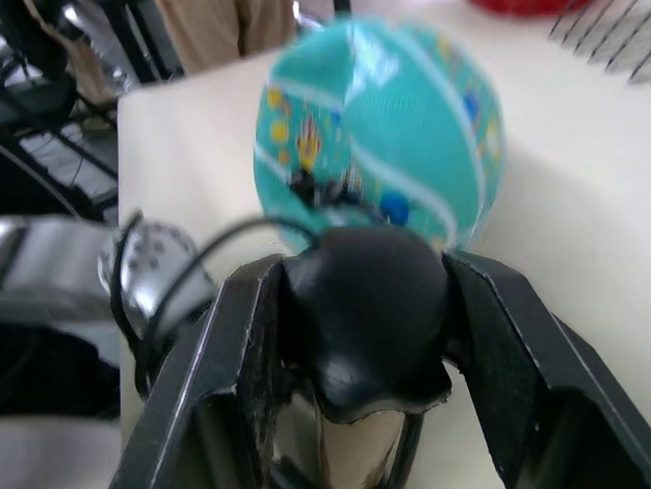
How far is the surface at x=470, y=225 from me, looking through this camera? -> Roughly 0.226 m from the viewpoint.
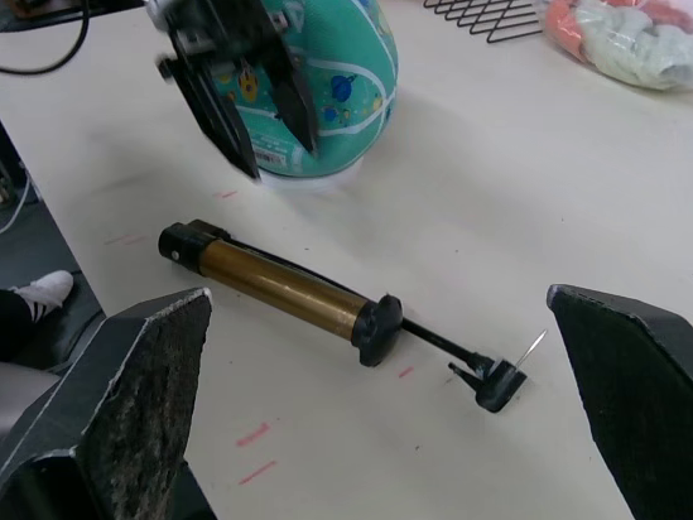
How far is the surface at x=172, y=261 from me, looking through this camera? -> Roughly 0.358 m from the viewpoint.
